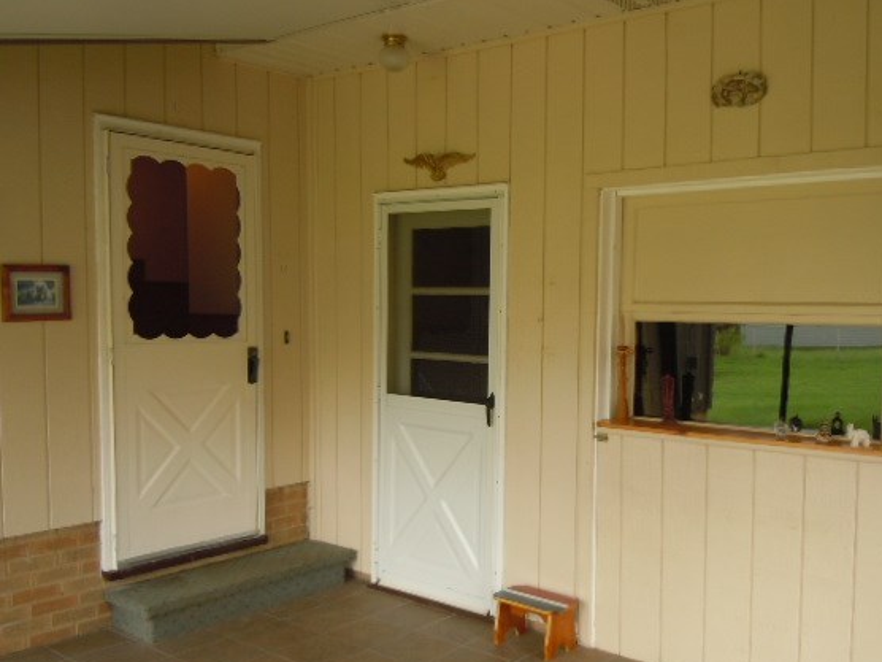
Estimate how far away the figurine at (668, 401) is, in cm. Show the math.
Edges: (669, 373), (670, 423)
Actual size ≈ 22.8 cm
Size in pixels = √((670 - 669)² + (423 - 373)²) = 50 px
Focal length ≈ 880 px
Distance from the camera = focal length · actual size / size in pixels = 880 · 22.8 / 50 = 401.3 cm
